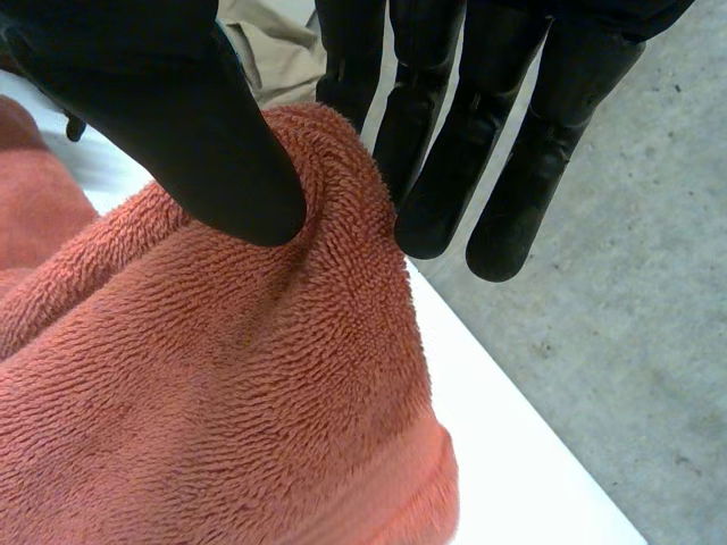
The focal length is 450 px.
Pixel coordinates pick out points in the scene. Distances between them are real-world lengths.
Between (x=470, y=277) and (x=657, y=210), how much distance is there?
0.885 feet

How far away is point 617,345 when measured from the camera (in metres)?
0.595

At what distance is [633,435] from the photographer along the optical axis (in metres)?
0.585

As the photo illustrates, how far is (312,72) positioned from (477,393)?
0.557 metres

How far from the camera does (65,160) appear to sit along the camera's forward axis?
44.4cm

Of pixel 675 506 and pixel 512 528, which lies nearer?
pixel 512 528

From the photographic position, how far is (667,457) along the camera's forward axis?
1.842 feet

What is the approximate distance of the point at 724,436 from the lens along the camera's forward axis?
52.7 centimetres

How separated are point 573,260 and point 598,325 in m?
0.095

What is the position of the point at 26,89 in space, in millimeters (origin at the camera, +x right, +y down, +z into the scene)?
(-371, -201, 494)

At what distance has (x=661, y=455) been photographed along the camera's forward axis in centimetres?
56.6

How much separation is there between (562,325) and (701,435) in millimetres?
201

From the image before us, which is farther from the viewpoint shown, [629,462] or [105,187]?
[629,462]

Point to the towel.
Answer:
[228, 376]

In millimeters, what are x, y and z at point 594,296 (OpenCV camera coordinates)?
(324, 39, 612)

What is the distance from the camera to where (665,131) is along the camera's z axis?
559mm

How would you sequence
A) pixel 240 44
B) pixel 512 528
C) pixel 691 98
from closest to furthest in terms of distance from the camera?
pixel 512 528 < pixel 691 98 < pixel 240 44

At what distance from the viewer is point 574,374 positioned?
0.629 meters
